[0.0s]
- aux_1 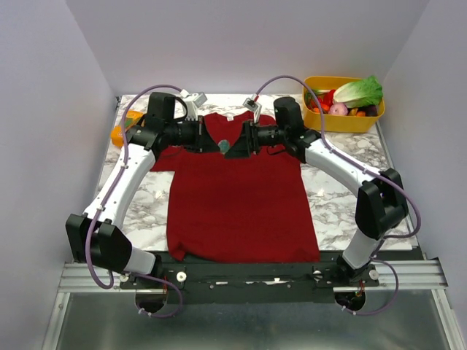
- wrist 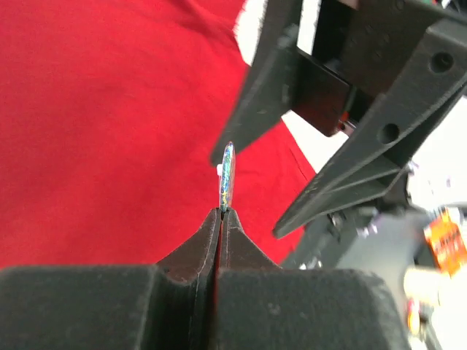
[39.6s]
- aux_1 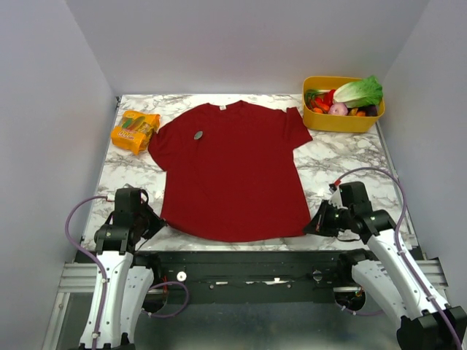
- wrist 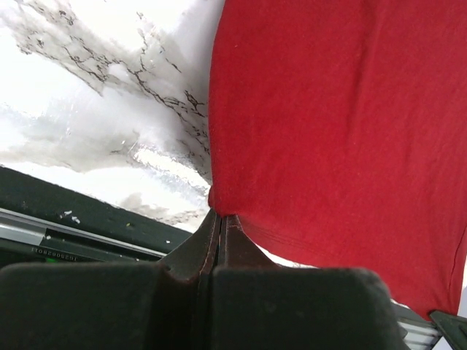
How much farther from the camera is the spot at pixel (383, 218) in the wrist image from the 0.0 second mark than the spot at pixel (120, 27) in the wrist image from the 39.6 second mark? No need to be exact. 538 mm
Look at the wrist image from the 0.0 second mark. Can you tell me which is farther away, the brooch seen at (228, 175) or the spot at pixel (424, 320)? the spot at pixel (424, 320)
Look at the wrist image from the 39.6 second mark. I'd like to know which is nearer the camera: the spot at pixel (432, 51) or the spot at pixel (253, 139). the spot at pixel (253, 139)
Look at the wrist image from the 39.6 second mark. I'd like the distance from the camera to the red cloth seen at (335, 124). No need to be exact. 263 mm
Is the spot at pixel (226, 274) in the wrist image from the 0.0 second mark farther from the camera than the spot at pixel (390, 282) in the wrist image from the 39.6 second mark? no
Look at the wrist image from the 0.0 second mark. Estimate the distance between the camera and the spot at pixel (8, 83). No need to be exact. 295 mm
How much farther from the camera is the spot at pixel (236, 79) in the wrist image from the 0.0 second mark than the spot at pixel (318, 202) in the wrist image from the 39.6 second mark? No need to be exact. 177 mm
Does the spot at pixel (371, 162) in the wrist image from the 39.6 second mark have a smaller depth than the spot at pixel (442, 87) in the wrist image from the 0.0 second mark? no
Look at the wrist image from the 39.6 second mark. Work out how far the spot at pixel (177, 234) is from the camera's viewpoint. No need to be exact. 265 mm
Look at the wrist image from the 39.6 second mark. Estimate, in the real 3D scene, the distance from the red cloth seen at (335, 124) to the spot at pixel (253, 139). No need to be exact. 86 mm
